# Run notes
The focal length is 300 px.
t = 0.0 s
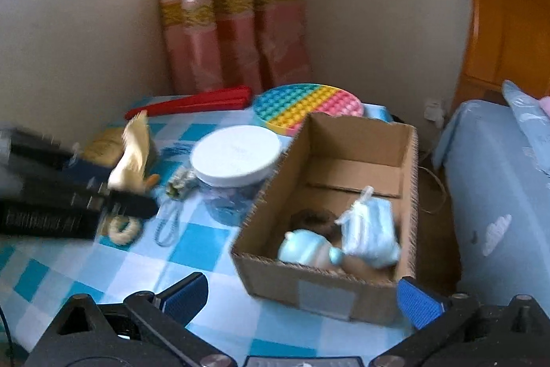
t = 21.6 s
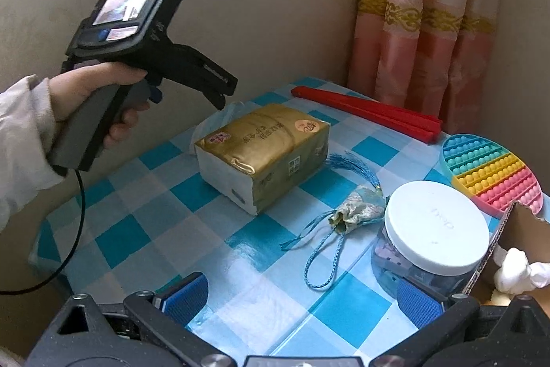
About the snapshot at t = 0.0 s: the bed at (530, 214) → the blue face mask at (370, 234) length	49.3 centimeters.
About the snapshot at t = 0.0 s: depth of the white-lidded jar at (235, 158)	29.3 centimeters.
